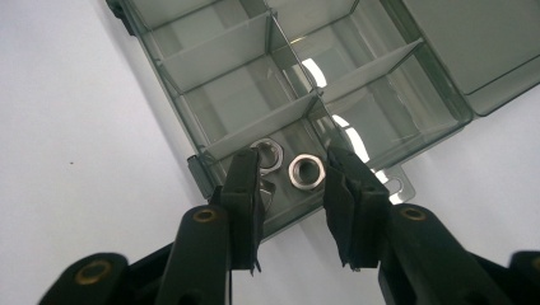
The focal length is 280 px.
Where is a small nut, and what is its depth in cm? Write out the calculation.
Pixel: (270, 149)
Endpoints: (263, 139), (274, 169)
Span in pixels = √((274 - 263)² + (169 - 139)²) = 32 px
True span ≈ 1.9 cm
Distance from the camera = focal length · true span / span in pixels = 280 · 1.9 / 32 = 16.6 cm
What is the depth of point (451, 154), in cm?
17.9
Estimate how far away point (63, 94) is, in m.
0.170
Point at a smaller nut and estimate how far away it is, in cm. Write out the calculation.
Pixel: (306, 168)
Endpoints: (306, 154), (306, 189)
Span in pixels = 189 - 154 = 35 px
True span ≈ 2.1 cm
Distance from the camera = focal length · true span / span in pixels = 280 · 2.1 / 35 = 16.8 cm
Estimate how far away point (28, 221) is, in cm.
15.8
